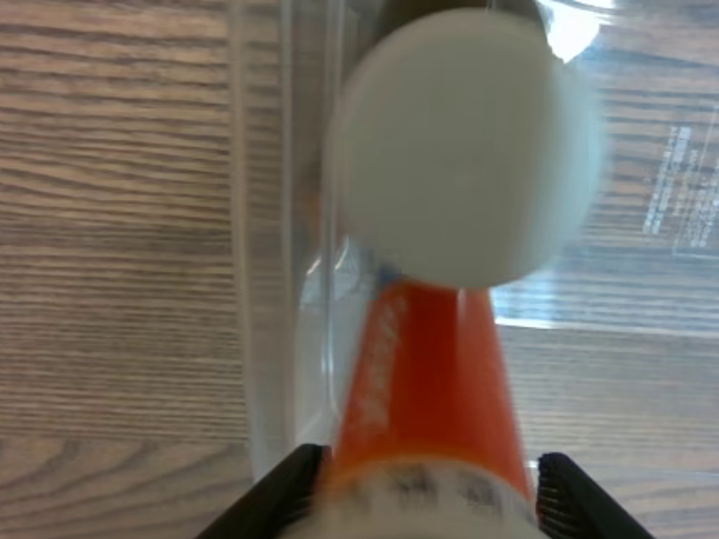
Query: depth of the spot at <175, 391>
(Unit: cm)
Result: Close to 21.5 cm.
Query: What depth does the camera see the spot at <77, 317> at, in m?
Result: Estimated at 0.207 m.
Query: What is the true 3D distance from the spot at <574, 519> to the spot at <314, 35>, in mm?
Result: Somewhere around 142 mm.
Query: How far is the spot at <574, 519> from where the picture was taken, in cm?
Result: The depth is 6.9 cm.
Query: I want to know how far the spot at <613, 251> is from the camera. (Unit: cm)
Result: That's 17.4 cm.
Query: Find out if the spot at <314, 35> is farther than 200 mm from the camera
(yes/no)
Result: No
